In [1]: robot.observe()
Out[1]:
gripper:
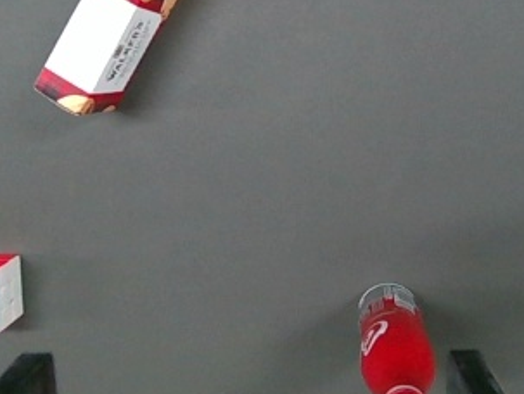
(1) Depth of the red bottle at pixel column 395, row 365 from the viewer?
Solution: 18.6 inches
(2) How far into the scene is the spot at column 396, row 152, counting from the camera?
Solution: 21.8 inches
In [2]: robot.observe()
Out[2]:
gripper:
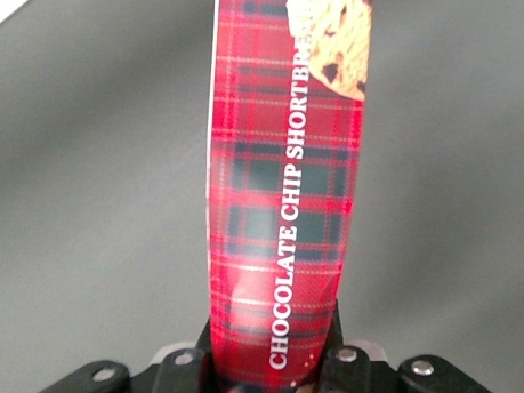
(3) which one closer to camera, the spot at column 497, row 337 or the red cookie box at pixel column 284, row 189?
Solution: the red cookie box at pixel column 284, row 189
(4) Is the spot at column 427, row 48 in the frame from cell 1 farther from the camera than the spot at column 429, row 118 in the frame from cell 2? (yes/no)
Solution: yes
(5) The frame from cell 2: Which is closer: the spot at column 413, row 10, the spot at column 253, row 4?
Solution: the spot at column 253, row 4
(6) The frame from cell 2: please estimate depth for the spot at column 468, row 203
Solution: 15.5 inches
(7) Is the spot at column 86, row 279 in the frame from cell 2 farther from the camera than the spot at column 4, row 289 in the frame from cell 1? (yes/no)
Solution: no
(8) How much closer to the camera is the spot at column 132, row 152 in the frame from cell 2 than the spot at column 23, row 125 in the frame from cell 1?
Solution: 6.1 inches
